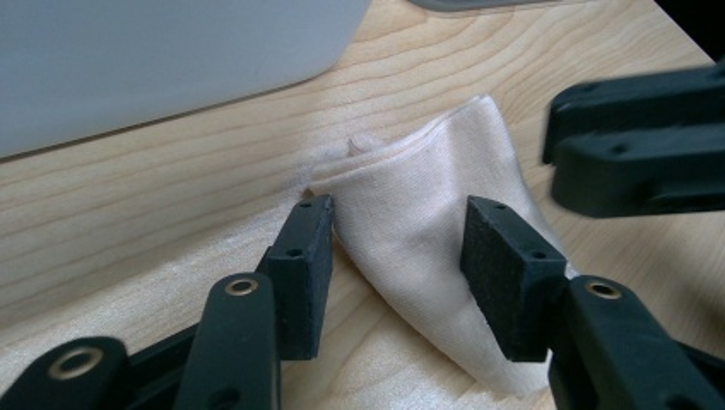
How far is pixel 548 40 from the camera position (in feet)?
0.803

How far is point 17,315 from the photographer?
8.2 cm

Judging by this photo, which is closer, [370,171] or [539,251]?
[539,251]

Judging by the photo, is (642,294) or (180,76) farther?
(642,294)

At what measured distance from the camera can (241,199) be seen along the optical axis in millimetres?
114

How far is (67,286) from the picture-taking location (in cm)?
8.8

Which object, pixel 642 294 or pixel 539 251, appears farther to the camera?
pixel 642 294

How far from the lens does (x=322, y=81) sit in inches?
5.86

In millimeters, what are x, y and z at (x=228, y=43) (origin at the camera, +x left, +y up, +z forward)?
(36, 43, 98)

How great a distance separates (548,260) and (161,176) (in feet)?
0.336

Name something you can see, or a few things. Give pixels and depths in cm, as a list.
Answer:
- small folded cream-white cloth [428,231]: 9.7 cm

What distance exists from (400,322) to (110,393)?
0.082m

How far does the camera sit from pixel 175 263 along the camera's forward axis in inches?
3.90

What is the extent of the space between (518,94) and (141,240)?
19.0 centimetres

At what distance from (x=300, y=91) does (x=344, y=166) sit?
0.057 meters

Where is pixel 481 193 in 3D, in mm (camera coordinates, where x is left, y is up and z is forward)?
(-31, 3, 98)

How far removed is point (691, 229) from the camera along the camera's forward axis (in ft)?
0.681

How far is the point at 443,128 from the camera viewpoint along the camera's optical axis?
0.312 ft
